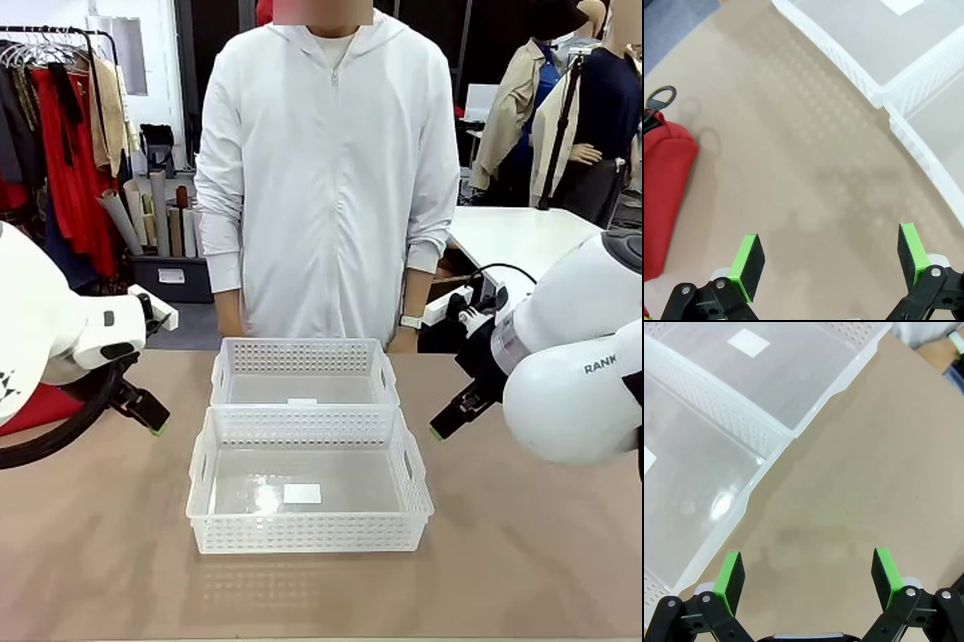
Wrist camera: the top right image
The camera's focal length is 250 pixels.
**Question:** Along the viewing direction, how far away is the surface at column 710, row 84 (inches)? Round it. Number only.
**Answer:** 12

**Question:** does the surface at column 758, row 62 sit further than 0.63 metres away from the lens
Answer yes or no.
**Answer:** no

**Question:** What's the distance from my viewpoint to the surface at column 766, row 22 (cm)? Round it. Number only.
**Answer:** 30

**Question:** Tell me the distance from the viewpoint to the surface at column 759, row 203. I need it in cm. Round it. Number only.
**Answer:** 27

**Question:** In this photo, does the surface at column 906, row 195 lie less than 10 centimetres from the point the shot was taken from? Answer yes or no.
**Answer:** no

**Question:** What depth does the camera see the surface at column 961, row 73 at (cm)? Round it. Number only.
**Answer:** 23

